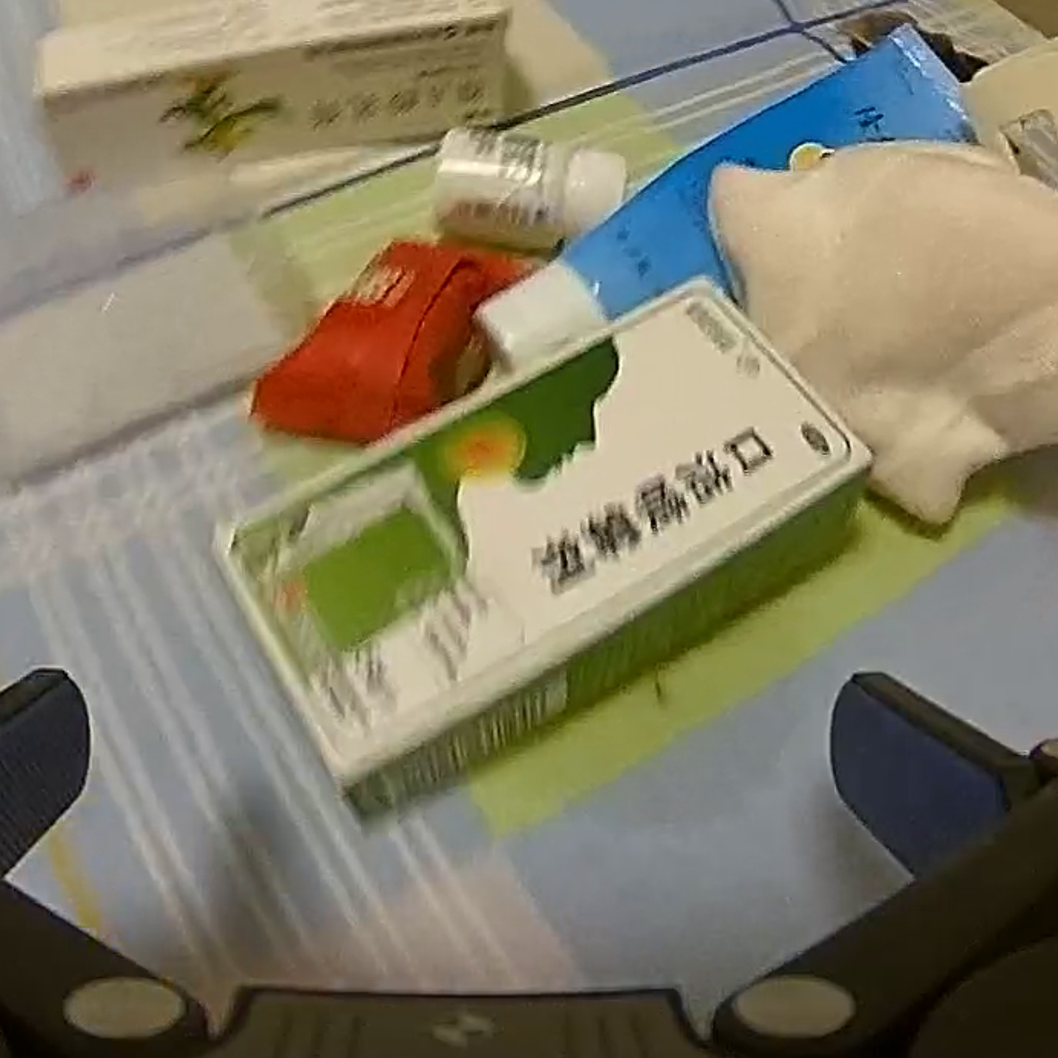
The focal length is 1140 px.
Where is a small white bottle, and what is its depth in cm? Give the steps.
Position in the image: (512, 190)
Edges: (521, 246), (538, 140)
Apparent size = sqrt((538 - 521)**2 + (246 - 140)**2) = 107 px
Actual size ~ 2.7 cm
Distance from the camera = focal length * actual size / apparent size = 1140 * 2.7 / 107 = 28.8 cm
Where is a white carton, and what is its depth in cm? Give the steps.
Position in the image: (248, 80)
Edges: (45, 110), (504, 41)
Apparent size = sqrt((504 - 45)**2 + (110 - 41)**2) = 464 px
Actual size ~ 12.3 cm
Distance from the camera = focal length * actual size / apparent size = 1140 * 12.3 / 464 = 30.2 cm
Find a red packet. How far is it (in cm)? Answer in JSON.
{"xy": [394, 349], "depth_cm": 24.3}
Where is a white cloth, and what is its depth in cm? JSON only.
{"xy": [971, 322], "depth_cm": 20.8}
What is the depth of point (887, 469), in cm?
22.7
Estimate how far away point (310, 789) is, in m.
0.206
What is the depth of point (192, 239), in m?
0.291
